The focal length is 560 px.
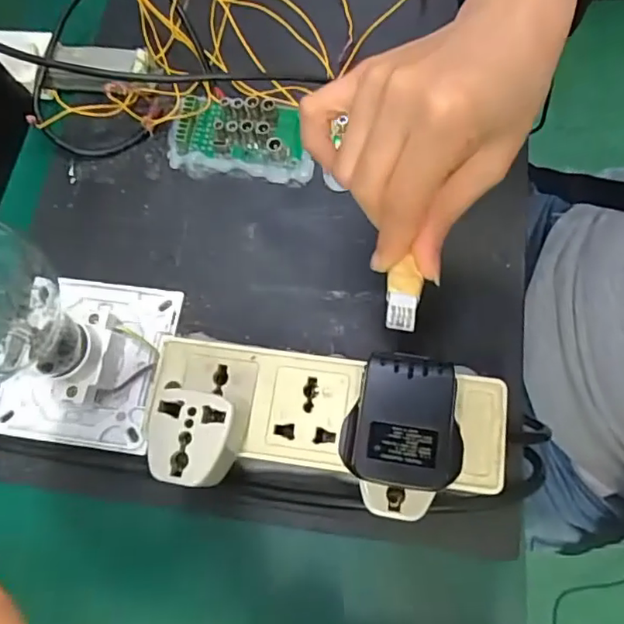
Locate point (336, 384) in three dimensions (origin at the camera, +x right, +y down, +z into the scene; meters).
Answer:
(0.012, 0.033, 0.277)

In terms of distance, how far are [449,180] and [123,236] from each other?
20.9 cm

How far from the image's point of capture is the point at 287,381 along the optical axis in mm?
281

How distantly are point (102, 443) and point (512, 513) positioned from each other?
0.209m

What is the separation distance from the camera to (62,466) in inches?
12.13

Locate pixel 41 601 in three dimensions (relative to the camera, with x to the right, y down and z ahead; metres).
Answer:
(-0.133, 0.140, 0.300)

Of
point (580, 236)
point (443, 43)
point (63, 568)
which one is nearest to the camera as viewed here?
point (443, 43)

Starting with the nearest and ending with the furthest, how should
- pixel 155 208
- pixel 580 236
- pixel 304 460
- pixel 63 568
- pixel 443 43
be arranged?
pixel 443 43 < pixel 304 460 < pixel 63 568 < pixel 155 208 < pixel 580 236

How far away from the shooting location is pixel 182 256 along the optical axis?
0.334 m

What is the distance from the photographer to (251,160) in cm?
34.1

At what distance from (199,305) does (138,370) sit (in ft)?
0.156

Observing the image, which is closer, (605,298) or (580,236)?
(605,298)

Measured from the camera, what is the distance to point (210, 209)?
34.1cm

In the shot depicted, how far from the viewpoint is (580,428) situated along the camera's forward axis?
0.426 meters

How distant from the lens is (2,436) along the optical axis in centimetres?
31.0

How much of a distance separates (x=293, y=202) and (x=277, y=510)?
6.67 inches

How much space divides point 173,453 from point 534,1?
9.59 inches

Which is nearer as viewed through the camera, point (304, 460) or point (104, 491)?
point (304, 460)

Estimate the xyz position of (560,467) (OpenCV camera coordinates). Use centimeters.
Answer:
(18.9, 11.6, 43.2)

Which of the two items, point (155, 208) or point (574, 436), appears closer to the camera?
point (155, 208)

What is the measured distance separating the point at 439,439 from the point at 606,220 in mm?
274

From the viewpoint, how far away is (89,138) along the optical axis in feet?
1.172

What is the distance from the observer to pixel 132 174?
351mm
